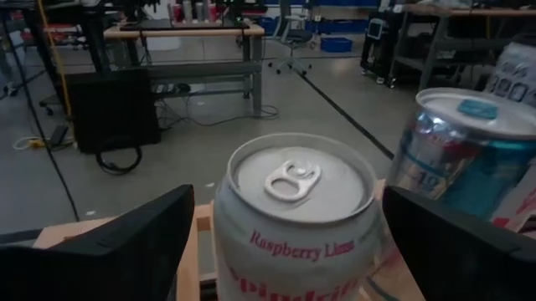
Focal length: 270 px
Q: how far are the fingertips from the Spindrift can at (x=298, y=221)? [centimeters]
3.0 cm
